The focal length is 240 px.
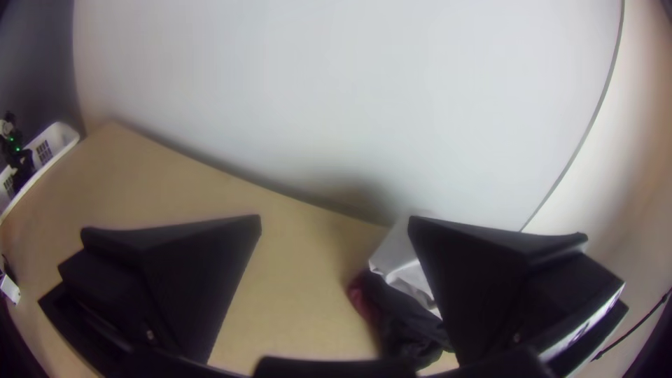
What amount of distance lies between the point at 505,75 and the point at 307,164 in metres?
0.552

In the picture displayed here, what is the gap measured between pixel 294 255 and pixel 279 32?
47.8 cm

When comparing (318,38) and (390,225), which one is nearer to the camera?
(318,38)

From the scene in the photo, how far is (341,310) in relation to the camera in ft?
1.194

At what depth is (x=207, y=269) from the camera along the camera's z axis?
0.063 m

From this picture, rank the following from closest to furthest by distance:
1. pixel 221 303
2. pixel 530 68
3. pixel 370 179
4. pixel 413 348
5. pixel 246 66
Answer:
1. pixel 221 303
2. pixel 413 348
3. pixel 530 68
4. pixel 246 66
5. pixel 370 179

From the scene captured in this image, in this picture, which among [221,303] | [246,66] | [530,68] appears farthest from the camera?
[246,66]

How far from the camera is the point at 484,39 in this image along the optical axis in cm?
38.9

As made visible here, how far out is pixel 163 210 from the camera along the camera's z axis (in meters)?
0.422

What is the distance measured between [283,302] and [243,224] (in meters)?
0.348

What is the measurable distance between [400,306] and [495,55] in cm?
52.3

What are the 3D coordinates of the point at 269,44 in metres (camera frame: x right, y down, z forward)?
(-0.157, -0.270, 0.497)

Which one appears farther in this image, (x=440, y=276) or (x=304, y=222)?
(x=304, y=222)

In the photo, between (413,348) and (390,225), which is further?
(390,225)

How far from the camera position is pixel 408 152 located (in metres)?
0.575

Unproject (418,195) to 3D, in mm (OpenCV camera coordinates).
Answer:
(226, 97, 635)

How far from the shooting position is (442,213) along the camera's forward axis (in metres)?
0.652

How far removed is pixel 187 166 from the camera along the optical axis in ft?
1.808

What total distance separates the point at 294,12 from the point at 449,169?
1.743 ft

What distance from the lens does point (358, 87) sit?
51.6 cm

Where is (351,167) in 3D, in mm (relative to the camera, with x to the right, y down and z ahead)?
(40, 19, 632)

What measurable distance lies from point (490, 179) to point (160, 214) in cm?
81.9

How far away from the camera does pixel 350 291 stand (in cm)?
38.7
